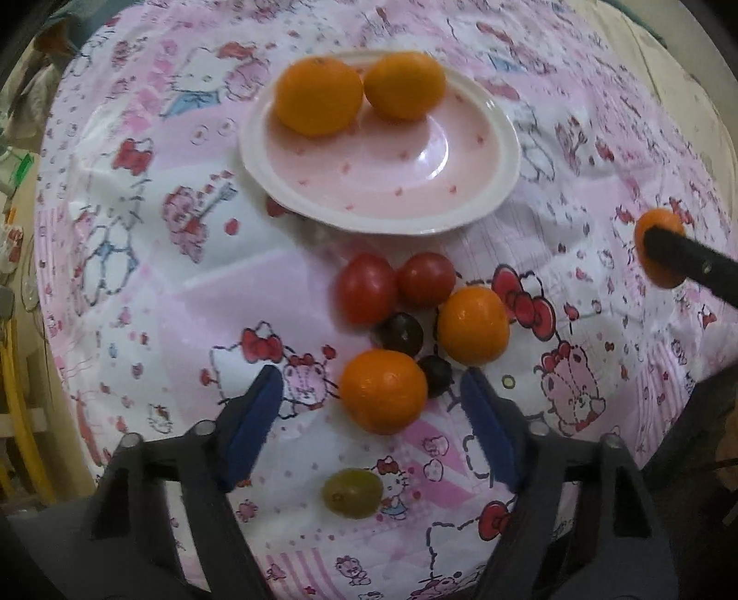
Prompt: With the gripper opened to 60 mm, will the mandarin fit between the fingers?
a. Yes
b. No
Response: a. Yes

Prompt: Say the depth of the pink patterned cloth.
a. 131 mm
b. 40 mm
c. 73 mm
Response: a. 131 mm

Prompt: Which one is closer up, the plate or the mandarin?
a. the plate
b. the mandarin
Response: b. the mandarin

